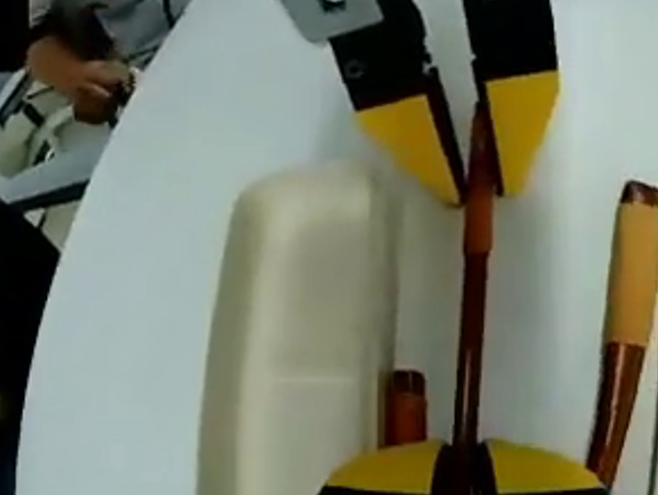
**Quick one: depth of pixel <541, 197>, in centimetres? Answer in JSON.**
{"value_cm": 14.1}

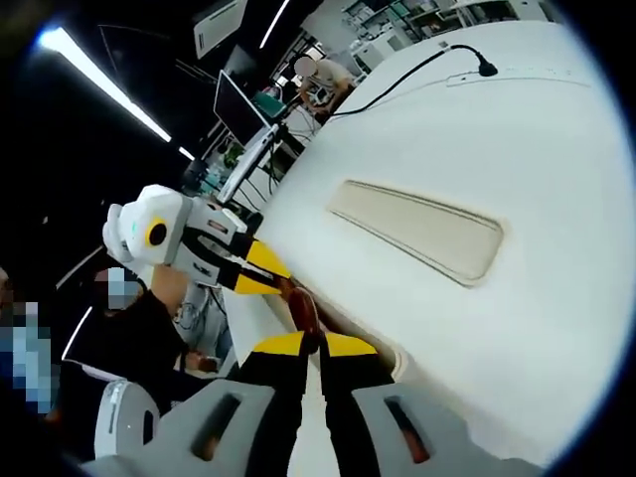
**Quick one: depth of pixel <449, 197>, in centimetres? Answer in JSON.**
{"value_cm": 16.0}

